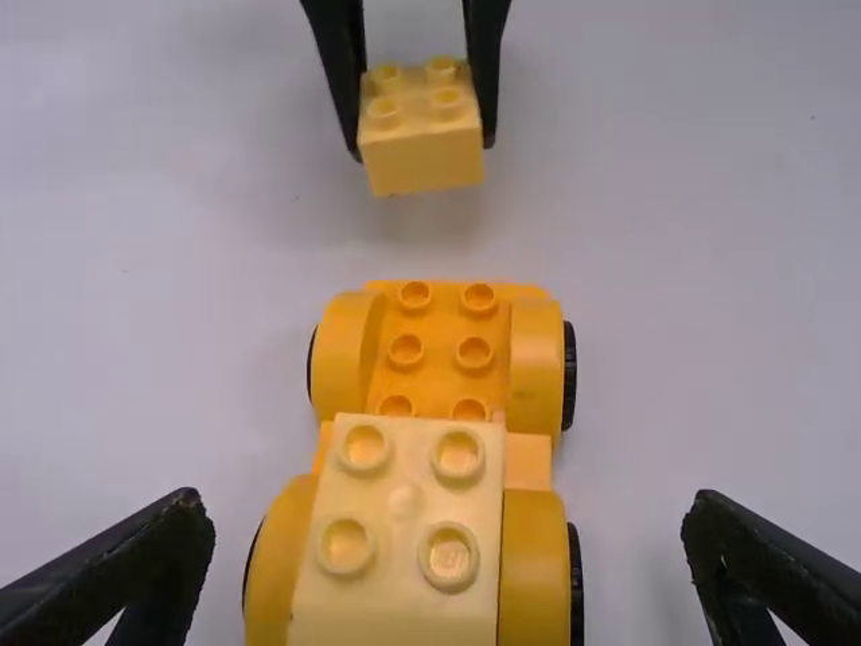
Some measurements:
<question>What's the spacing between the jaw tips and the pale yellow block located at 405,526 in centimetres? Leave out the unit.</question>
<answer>1</answer>
